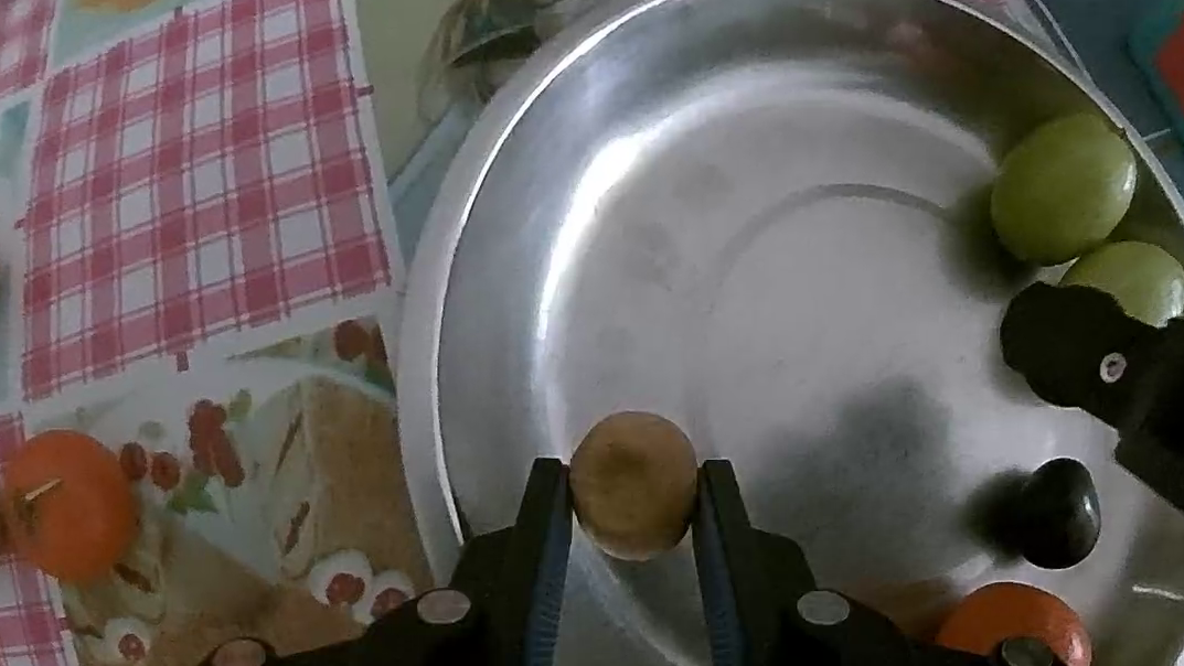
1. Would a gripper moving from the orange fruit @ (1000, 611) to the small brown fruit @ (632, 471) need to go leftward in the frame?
yes
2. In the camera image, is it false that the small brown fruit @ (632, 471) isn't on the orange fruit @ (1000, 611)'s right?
no
